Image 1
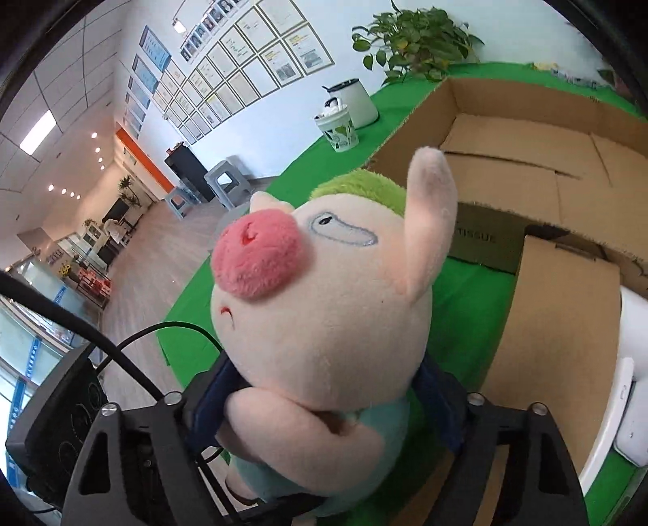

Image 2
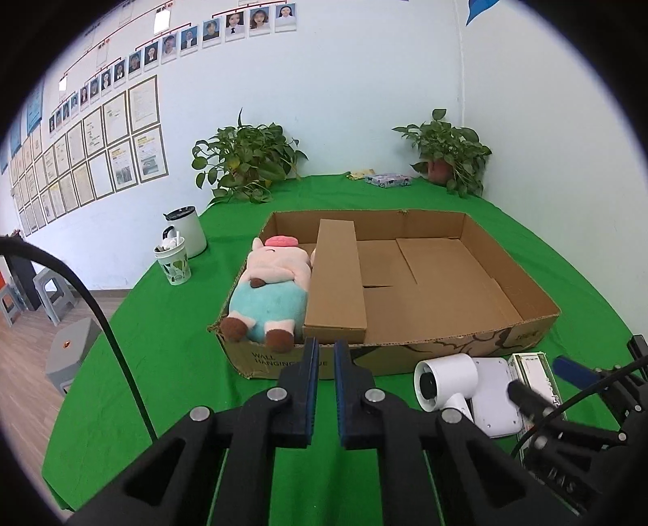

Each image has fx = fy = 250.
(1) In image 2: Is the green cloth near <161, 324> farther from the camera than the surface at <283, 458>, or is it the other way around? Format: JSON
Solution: {"answer": "green cloth near <161, 324>"}
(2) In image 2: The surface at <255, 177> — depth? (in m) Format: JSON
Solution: {"answer_m": 0.927}
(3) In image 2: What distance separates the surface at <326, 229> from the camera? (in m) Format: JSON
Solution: {"answer_m": 0.410}
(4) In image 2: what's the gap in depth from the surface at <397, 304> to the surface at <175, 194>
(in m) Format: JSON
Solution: {"answer_m": 0.840}
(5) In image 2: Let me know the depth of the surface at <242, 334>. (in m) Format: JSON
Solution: {"answer_m": 0.224}
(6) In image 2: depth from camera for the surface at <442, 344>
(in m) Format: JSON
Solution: {"answer_m": 0.243}
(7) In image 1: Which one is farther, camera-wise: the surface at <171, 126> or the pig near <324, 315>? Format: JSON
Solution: {"answer": "surface at <171, 126>"}
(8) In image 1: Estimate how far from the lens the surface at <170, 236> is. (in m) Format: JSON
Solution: {"answer_m": 3.010}
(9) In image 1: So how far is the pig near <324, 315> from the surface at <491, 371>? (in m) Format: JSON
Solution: {"answer_m": 0.099}
